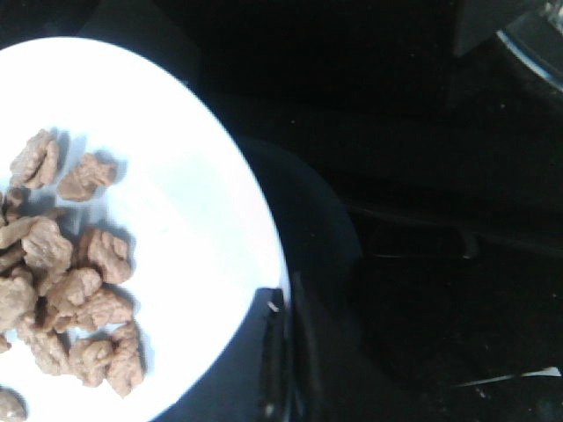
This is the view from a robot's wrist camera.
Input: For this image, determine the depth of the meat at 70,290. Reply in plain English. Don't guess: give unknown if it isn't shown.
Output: I'd say 0.138 m.
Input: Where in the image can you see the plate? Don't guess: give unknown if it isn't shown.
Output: 193,229
